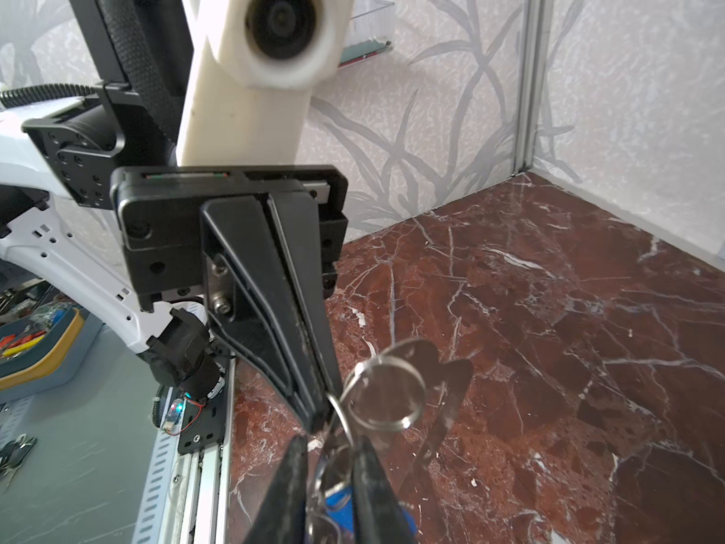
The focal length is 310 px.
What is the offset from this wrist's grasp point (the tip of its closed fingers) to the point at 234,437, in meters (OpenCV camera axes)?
(-0.175, 0.175, 0.332)

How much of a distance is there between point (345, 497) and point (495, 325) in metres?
0.433

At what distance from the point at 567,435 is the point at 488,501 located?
0.110m

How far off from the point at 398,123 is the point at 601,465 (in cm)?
60.7

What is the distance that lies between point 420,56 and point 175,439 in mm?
766

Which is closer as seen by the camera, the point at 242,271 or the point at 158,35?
the point at 242,271

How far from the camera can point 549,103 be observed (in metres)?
0.685

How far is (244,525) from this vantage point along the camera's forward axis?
1.140 ft

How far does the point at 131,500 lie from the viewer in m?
0.385

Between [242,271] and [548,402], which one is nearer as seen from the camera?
[242,271]

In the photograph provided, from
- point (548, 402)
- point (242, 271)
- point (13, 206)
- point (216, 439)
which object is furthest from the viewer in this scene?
point (216, 439)

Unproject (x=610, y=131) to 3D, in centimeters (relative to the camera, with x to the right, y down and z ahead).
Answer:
(42.3, -22.8, 59.3)

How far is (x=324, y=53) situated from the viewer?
0.089 metres

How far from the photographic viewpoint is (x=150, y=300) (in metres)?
0.132

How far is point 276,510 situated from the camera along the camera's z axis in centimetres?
6.2

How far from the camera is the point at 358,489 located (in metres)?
0.071

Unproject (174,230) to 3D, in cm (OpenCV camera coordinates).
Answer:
(-7.1, -1.5, 10.7)

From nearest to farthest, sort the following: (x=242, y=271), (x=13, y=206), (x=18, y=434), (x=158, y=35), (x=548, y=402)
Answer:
1. (x=242, y=271)
2. (x=158, y=35)
3. (x=13, y=206)
4. (x=548, y=402)
5. (x=18, y=434)

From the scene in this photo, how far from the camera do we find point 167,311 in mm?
390

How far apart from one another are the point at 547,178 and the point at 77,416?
41.33 inches

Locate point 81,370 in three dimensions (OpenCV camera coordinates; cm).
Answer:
(-60.7, 19.9, 58.7)

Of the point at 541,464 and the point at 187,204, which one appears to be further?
the point at 541,464

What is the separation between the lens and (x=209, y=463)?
0.404m

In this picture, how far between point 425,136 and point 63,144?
2.163 ft

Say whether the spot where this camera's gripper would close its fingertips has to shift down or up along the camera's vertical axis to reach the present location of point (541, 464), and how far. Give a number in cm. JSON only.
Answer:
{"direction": "down", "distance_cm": 13.8}

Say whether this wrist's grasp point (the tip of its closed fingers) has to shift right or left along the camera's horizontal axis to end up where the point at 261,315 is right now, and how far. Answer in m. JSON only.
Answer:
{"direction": "left", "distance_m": 0.022}

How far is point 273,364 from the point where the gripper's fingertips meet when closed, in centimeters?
3.3
